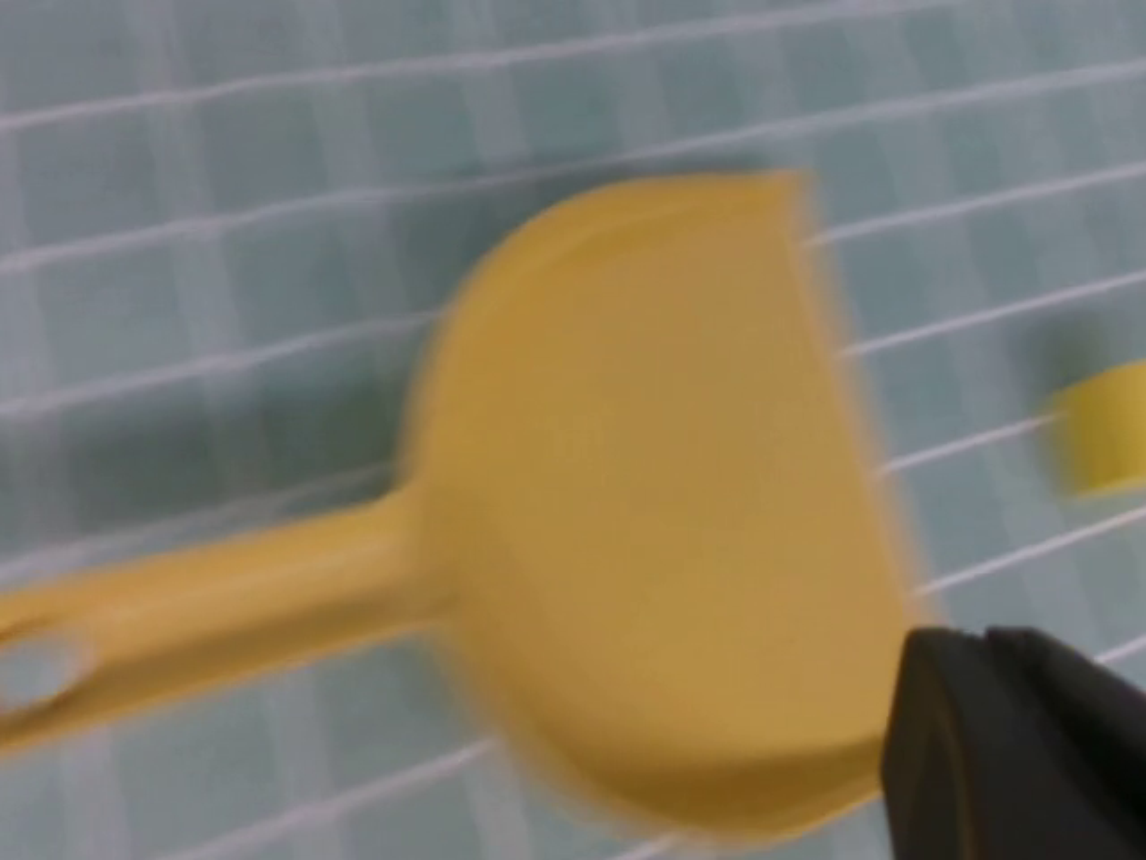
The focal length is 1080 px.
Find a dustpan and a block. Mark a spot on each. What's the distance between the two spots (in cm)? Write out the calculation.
Dustpan: at (663, 504), depth: about 33.1 cm
Block: at (1102, 429), depth: about 35.0 cm
Offset across the image: about 14.4 cm
Depth offset = 35.0 - 33.1 = 1.9 cm
Total distance = sqrt(offset across the image^2 + depth offset^2) = sqrt(14.4^2 + 1.9^2) = 14.5 cm
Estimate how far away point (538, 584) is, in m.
0.31
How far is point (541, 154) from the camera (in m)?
0.35
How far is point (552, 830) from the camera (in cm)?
29.5
